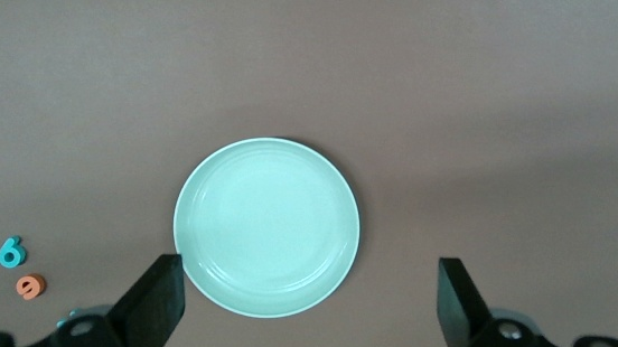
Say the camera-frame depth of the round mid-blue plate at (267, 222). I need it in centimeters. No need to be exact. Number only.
48
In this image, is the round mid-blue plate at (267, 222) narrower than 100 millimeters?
no
